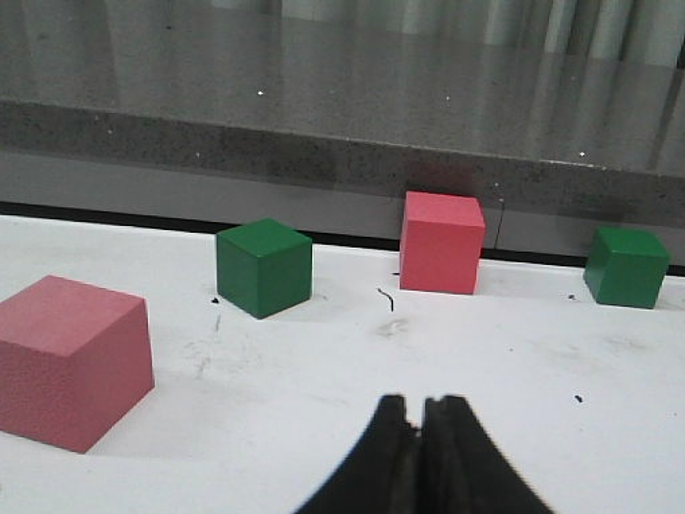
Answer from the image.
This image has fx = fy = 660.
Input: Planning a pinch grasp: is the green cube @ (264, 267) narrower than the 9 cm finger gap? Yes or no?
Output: Yes
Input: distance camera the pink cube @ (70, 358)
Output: The camera is 30 cm from the pink cube @ (70, 358).
